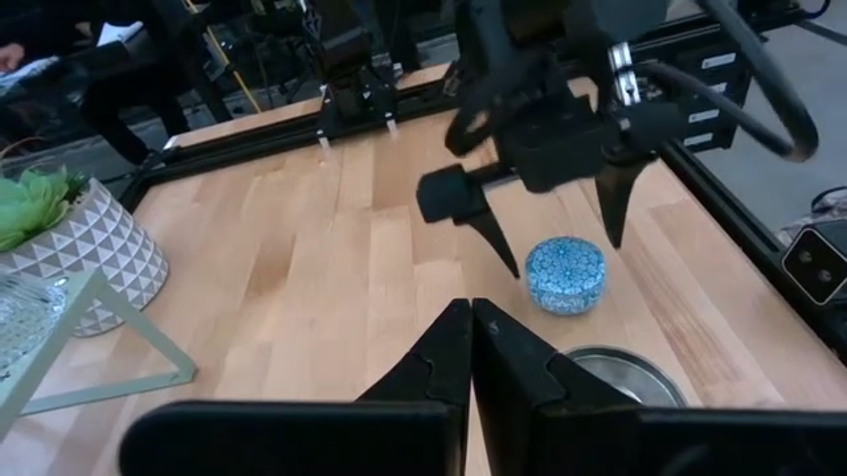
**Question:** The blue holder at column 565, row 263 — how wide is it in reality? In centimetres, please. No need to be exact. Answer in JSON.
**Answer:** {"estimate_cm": 6}

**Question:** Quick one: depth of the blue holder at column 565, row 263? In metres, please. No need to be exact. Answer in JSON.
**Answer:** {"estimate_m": 0.35}

